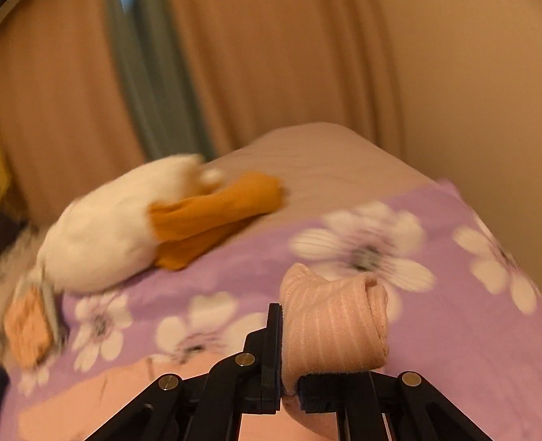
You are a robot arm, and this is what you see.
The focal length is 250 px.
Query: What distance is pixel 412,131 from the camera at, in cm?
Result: about 106.6 centimetres
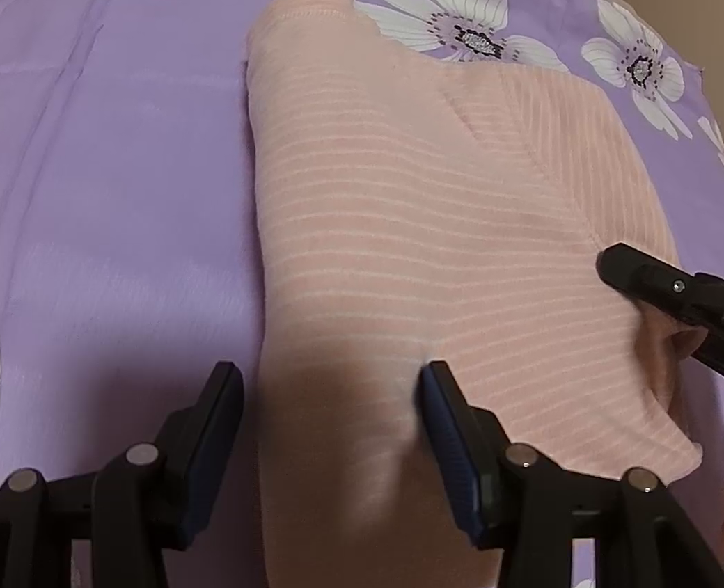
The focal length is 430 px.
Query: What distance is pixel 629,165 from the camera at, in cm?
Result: about 18.4 centimetres
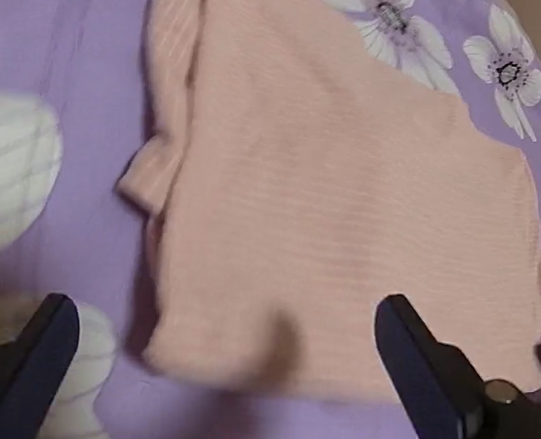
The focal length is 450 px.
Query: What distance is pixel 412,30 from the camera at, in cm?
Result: about 44.4 centimetres
